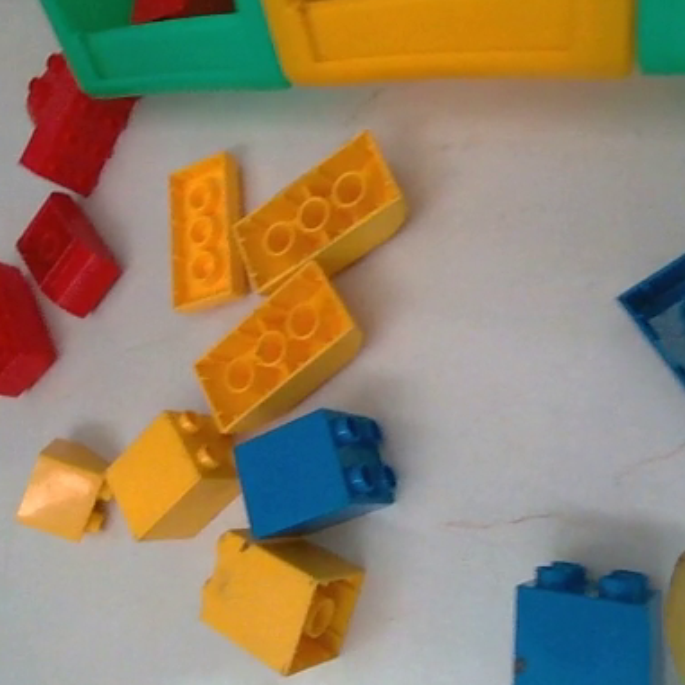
Prompt: Suppose the blue cube seen at (588, 640) is to be moved into the yellow brick seen at (281, 596)'s column of the photo. Is the needed shift toward the left?
Options: no | yes
Response: yes

Prompt: Quick one: tapping the yellow brick seen at (281, 596) to move it farther from the blue cube seen at (588, 640). right or left side, as seen in the image?
Options: right | left
Response: right

